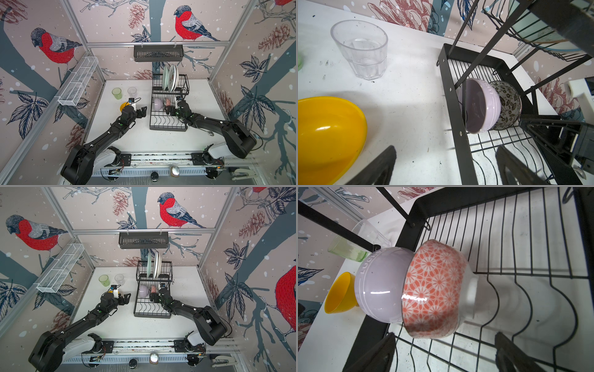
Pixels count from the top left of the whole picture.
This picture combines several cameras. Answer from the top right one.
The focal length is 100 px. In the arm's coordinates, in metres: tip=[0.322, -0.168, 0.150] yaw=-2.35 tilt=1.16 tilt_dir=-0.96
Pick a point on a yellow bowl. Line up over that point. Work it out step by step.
Yellow bowl: pixel (326, 132)
Going straight down, the gripper lands at: (416, 164)
Error right in the picture ≈ -0.152 m
Error up in the picture ≈ 0.037 m
Picture right, in the arm's axes = (cos(yaw), sin(yaw)) = (cos(-2.35), sin(-2.35)) = (-0.703, -0.711)
Picture up, in the arm's axes = (-sin(yaw), cos(yaw)) = (0.711, -0.703)
Move = error right × picture right + error up × picture up = -0.152 × (-0.703, -0.711) + 0.037 × (0.711, -0.703) = (0.133, 0.082) m
New position = tip + move = (0.322, -0.168) + (0.133, 0.082) = (0.455, -0.086) m
Distance to move = √(0.133² + 0.082²) = 0.156 m
Lined up already (within 0.02 m)? 0.156 ≥ 0.02, so no
